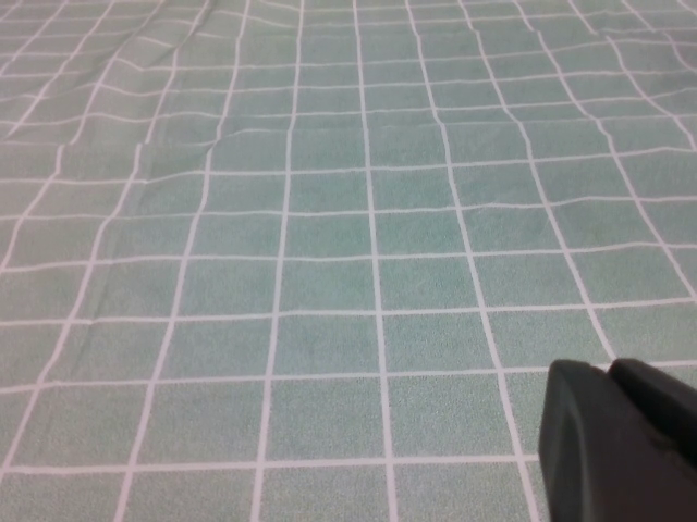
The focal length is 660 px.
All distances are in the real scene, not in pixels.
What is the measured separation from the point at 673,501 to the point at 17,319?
1.009ft

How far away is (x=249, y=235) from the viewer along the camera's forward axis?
1.145 ft

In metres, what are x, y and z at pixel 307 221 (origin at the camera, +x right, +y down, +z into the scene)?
(-0.020, -0.027, 0.357)

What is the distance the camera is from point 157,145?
0.425m

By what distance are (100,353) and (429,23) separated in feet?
1.313

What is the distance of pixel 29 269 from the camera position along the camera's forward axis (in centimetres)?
33.7

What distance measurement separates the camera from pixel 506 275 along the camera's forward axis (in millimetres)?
318

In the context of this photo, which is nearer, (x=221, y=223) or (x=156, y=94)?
(x=221, y=223)

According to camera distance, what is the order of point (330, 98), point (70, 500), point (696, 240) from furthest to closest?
1. point (330, 98)
2. point (696, 240)
3. point (70, 500)

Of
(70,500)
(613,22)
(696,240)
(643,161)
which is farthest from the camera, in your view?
(613,22)

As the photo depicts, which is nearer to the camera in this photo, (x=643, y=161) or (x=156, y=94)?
(x=643, y=161)

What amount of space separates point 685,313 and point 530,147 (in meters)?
0.149

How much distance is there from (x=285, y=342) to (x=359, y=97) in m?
0.231

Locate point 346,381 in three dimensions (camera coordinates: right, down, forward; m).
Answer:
(0.001, 0.046, 0.273)

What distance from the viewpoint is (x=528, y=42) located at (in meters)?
0.519

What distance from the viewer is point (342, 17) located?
0.566 m

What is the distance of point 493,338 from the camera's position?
0.943ft

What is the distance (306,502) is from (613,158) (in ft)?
0.898

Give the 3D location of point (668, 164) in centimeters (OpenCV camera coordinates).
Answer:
(18.5, -6.0, 37.8)

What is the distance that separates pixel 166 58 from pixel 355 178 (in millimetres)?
230

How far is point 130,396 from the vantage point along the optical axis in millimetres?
272

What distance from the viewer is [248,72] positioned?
0.497m
